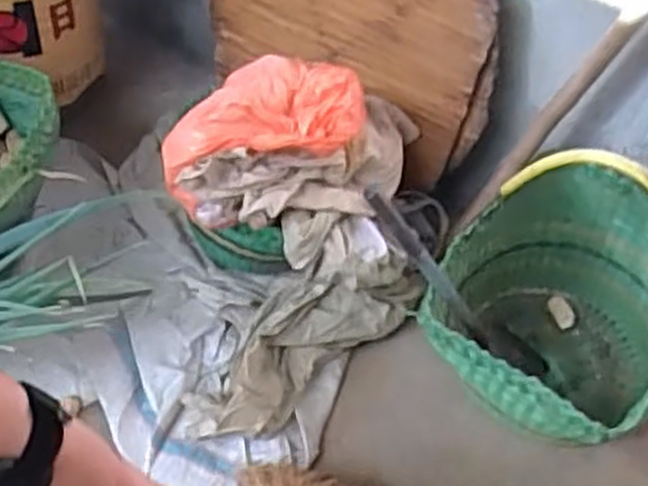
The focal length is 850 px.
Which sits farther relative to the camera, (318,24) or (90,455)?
(318,24)

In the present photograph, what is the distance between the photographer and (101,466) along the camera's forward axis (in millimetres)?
416

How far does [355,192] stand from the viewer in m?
1.323

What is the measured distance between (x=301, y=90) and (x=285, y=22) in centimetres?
30.7

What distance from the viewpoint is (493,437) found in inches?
55.19

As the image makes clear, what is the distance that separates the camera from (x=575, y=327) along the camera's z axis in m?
1.504

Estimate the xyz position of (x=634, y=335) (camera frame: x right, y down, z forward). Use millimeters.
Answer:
(519, 156, 1497)

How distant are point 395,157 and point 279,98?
248mm

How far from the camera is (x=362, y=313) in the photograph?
140.5cm

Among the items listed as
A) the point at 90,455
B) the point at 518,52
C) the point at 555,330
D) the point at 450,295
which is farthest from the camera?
the point at 555,330

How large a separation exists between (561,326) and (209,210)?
2.144 feet

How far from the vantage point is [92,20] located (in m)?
1.723

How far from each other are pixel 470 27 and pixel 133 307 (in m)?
0.686

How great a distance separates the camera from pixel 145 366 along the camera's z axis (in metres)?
1.323

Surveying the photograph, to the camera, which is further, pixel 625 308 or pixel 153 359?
pixel 625 308

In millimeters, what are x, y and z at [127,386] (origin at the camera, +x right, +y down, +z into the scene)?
(-313, 230, 1333)

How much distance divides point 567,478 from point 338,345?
40.1cm

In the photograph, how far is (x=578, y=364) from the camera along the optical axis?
1462 mm

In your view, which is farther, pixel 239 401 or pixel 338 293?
pixel 338 293

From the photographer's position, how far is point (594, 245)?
1476 mm

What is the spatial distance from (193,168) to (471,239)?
446mm

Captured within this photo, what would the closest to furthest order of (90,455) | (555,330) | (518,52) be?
(90,455) → (518,52) → (555,330)

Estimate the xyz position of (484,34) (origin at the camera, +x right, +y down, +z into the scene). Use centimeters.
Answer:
(23.2, -30.6, 126.8)
